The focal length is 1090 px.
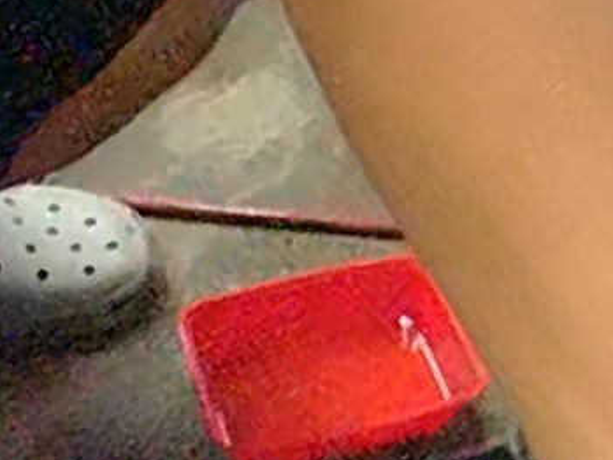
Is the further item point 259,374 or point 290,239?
point 290,239

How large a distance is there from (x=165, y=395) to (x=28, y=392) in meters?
0.082

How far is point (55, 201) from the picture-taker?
73.6 cm

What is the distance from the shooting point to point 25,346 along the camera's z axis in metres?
0.657

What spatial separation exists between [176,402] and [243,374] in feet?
0.151

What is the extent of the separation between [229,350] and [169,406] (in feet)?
0.179

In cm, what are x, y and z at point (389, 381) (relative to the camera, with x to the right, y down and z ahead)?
(5.2, 9.6, 68.4)

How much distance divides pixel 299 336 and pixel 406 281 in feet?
0.270

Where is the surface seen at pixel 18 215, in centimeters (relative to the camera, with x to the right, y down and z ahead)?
(-19.0, -1.0, 71.6)

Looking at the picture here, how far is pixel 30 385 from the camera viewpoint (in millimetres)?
649

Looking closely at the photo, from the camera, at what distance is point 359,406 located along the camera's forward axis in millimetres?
673

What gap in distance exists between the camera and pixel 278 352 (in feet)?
2.272

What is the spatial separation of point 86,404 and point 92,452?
0.030m

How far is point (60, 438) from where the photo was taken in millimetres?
635

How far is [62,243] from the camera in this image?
716 millimetres

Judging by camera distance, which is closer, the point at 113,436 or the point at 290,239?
the point at 113,436

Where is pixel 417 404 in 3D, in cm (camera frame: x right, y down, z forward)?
(6.9, 10.9, 67.3)

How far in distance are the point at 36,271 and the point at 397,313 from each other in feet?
0.775

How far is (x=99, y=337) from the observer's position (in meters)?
0.671

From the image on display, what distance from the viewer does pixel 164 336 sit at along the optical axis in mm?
678
